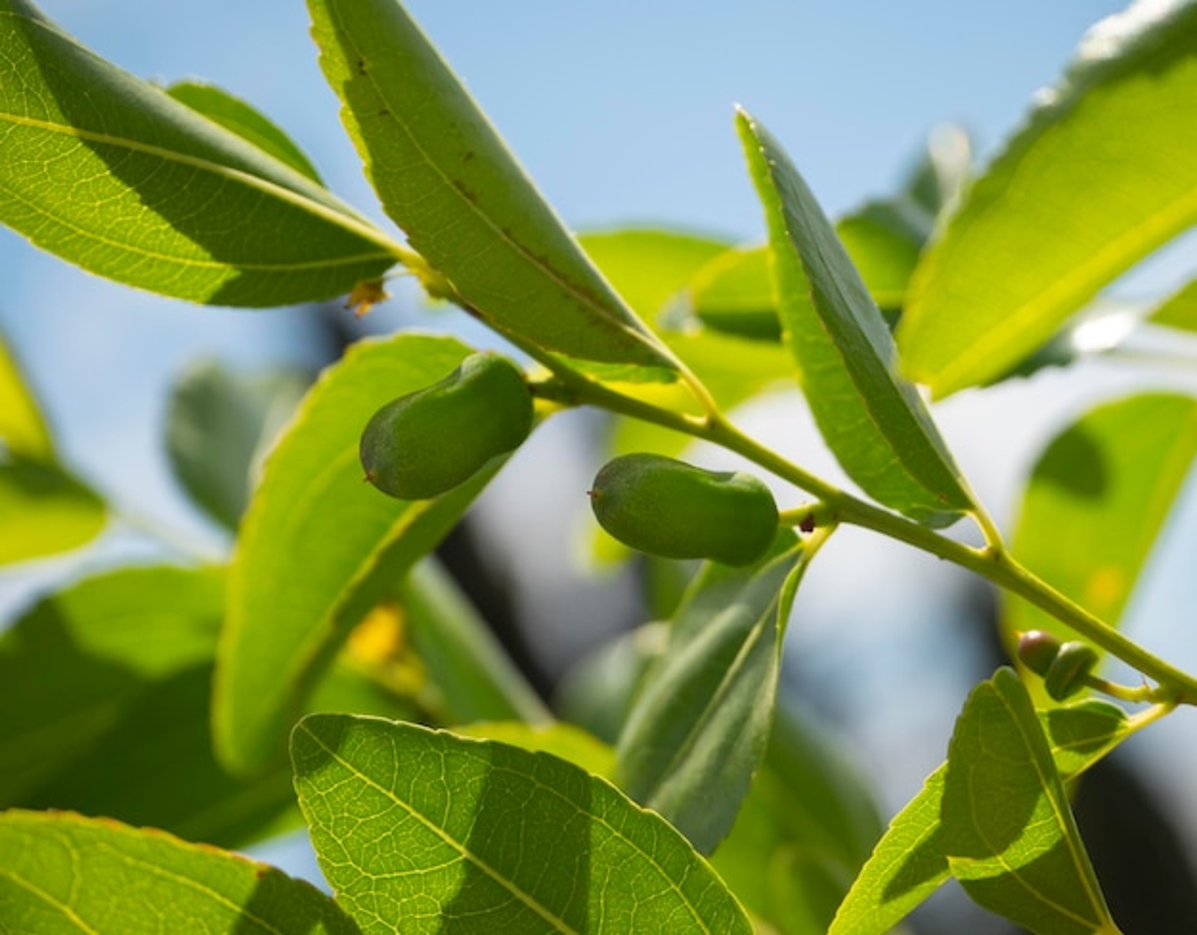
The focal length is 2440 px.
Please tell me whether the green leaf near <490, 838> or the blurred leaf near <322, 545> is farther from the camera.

blurred leaf

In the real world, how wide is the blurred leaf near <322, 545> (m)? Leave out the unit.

0.019

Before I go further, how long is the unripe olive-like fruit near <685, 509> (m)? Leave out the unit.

0.017

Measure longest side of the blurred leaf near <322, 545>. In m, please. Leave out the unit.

0.055

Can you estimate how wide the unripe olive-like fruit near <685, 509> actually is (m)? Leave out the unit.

0.008

